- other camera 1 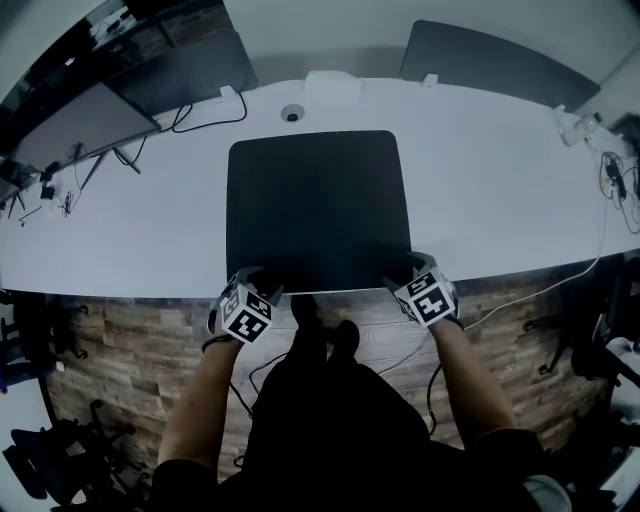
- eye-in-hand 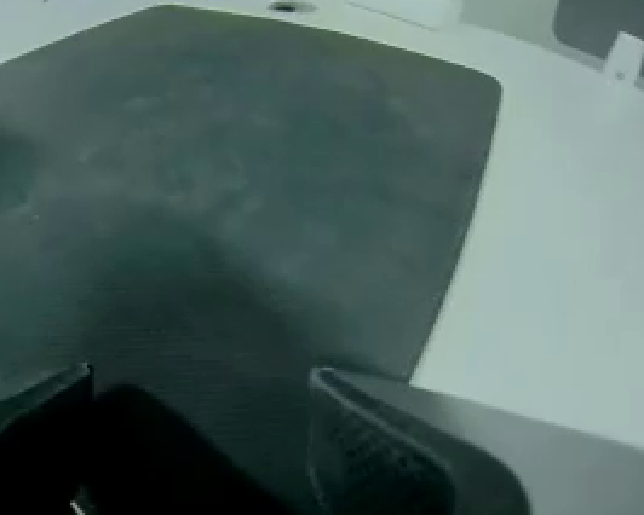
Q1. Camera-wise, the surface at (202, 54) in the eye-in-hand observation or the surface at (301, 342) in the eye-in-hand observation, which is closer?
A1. The nearer one is the surface at (301, 342) in the eye-in-hand observation.

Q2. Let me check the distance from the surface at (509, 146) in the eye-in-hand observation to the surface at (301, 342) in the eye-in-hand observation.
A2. Looks like 20.4 cm.

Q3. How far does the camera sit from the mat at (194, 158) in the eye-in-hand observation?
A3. 19.0 cm.

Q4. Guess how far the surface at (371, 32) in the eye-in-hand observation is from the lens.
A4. Around 37.2 cm.

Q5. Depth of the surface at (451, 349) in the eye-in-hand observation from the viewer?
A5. It's 14.5 cm away.

